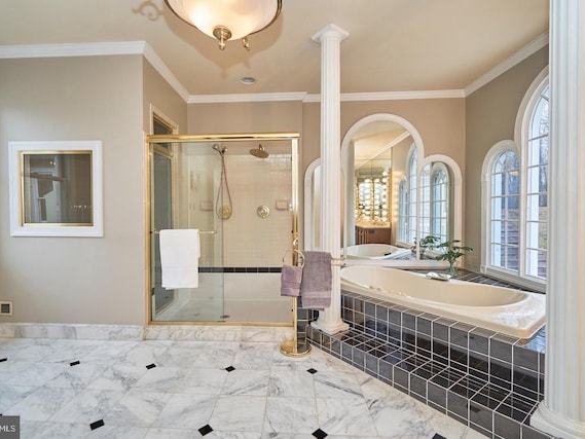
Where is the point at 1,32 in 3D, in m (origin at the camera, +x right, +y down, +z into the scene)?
(-2.37, -1.52, 2.23)

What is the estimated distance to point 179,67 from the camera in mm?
2854

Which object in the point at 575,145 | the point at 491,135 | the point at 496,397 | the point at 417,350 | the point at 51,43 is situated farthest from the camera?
the point at 491,135

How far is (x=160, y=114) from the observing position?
286 centimetres

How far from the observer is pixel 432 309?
2.06 metres

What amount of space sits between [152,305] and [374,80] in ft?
10.8

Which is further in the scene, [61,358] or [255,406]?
[61,358]

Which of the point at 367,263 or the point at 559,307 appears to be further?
the point at 367,263

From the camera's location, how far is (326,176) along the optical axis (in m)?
2.28

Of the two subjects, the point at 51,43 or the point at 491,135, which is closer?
the point at 51,43

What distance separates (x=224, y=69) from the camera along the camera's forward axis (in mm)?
2917

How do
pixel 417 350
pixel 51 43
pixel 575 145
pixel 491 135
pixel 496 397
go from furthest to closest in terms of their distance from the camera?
pixel 491 135
pixel 51 43
pixel 417 350
pixel 496 397
pixel 575 145

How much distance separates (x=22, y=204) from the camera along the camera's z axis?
2.49 metres

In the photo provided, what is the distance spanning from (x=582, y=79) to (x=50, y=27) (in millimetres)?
3357

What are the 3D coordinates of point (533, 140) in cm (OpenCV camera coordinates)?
(221, -73, 280)

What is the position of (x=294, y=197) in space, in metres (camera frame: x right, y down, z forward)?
(0.01, -0.19, 2.60)

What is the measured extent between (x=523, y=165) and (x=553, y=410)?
2305 mm

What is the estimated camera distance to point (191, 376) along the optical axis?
1981 millimetres

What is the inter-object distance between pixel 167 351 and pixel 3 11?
2848 mm

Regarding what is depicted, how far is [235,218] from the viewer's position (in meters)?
3.30

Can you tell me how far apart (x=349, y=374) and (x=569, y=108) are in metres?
1.86

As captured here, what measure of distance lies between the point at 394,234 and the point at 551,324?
92.8 inches

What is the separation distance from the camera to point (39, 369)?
201 cm
